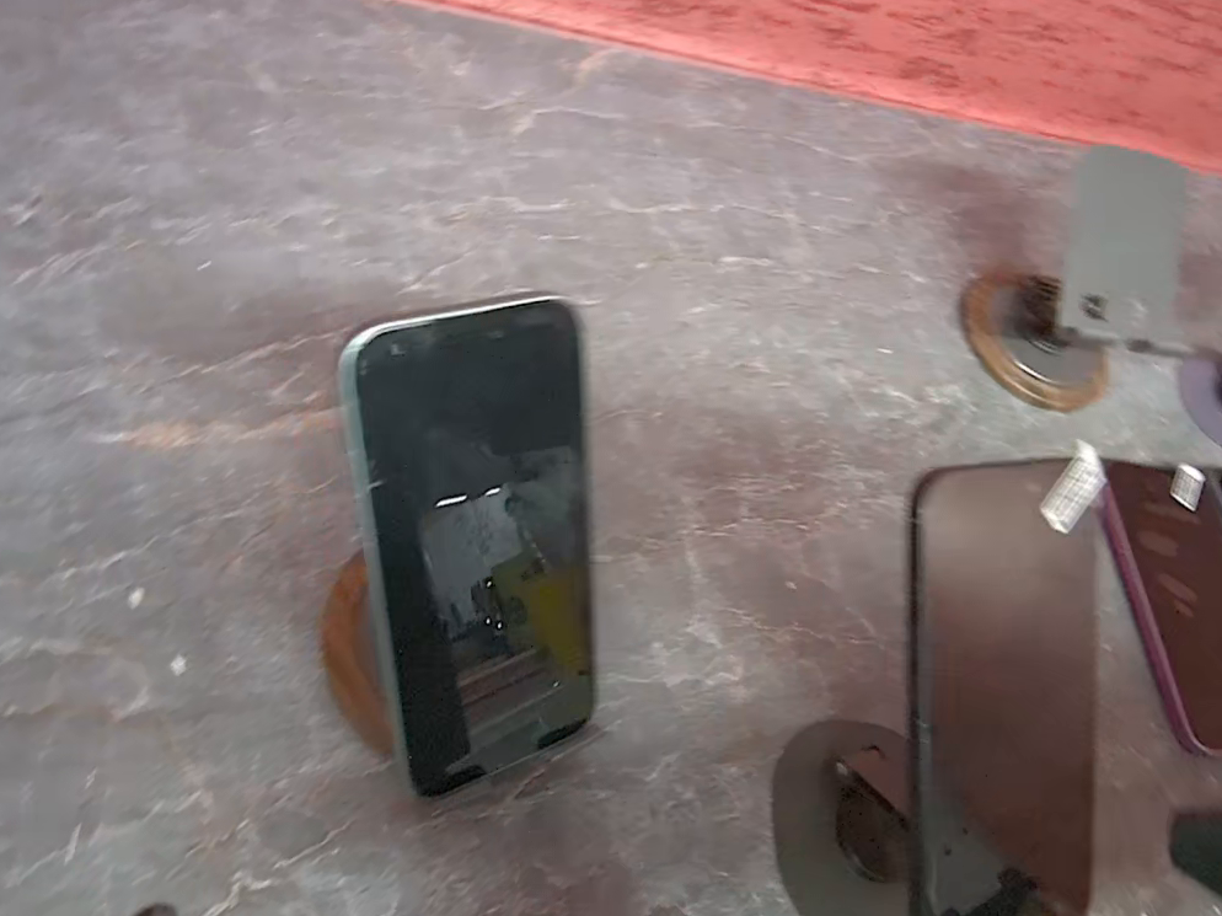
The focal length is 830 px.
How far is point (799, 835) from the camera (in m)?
0.32
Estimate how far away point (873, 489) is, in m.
0.41
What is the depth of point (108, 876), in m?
0.26
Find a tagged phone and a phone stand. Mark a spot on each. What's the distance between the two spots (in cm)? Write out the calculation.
Tagged phone: at (456, 389), depth ~ 22.7 cm
Phone stand: at (350, 659), depth ~ 30.0 cm
Difference in the image plane ~ 9.8 cm
Depth difference = 30.0 - 22.7 = 7.3 cm
Total distance = sqrt(difference in the image plane**2 + depth difference**2) = sqrt(9.8**2 + 7.3**2) = 12.2 cm
